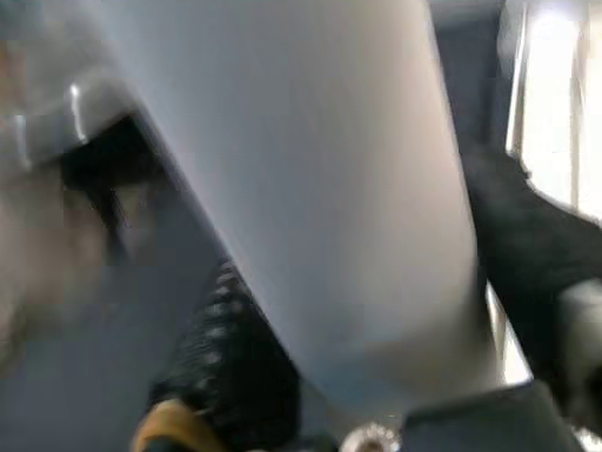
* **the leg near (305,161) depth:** 6 centimetres
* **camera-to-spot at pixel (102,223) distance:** 32 centimetres
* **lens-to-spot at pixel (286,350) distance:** 7 centimetres
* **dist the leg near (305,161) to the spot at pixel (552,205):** 4 centimetres
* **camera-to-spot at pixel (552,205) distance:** 7 centimetres
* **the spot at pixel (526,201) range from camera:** 7 centimetres
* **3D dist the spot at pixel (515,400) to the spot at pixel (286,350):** 3 centimetres
